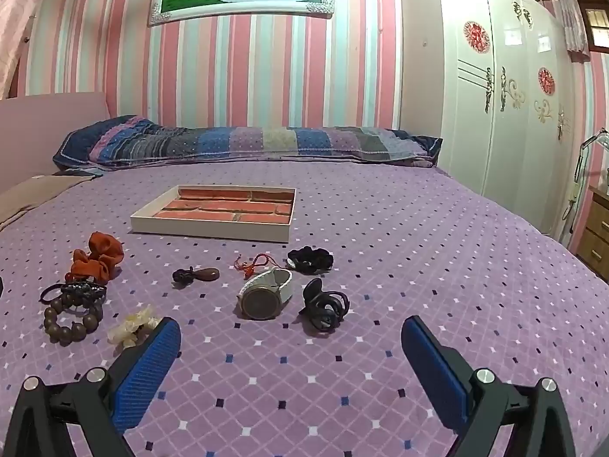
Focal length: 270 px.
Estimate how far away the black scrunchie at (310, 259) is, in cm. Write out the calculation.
Real span ≈ 6.9 cm
Edges: (287, 260), (333, 260)
Apparent span = 333 − 287 = 46 px
Depth = focal length × real span / apparent span = 270 × 6.9 / 46 = 40.5 cm
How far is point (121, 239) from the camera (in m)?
0.467
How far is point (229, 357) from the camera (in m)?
0.240
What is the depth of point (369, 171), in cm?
107.5
